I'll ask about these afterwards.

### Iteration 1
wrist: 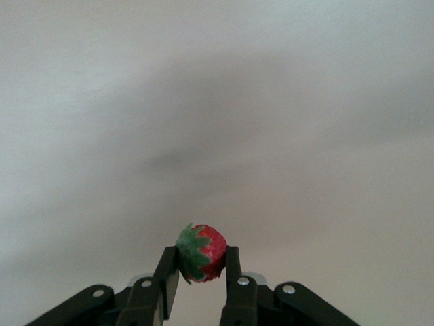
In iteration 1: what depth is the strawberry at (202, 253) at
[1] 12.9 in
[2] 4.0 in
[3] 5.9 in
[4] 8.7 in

[3]

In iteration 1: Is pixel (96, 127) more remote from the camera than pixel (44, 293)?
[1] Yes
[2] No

[2]


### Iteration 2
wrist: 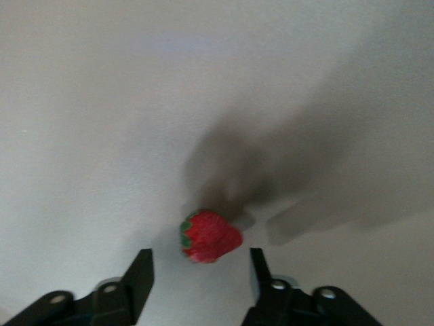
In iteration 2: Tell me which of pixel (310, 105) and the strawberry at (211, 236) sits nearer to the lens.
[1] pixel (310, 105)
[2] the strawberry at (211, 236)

[1]


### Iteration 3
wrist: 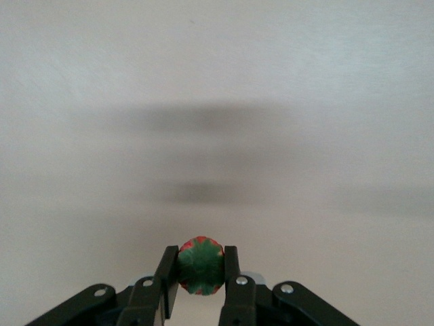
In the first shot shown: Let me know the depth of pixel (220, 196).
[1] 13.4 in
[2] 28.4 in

[1]

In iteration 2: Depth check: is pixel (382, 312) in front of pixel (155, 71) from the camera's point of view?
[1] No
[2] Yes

[1]

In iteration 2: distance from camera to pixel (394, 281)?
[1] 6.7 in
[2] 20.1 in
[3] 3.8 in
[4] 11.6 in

[1]

